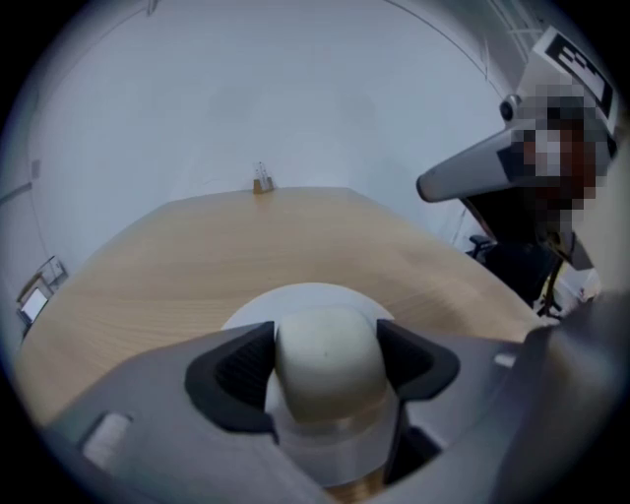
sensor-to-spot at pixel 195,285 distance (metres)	0.157
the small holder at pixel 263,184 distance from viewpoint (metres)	0.567
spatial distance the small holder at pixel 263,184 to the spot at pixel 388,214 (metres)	0.493
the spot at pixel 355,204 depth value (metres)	0.475
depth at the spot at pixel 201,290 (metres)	0.152
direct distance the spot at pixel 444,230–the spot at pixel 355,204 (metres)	1.161
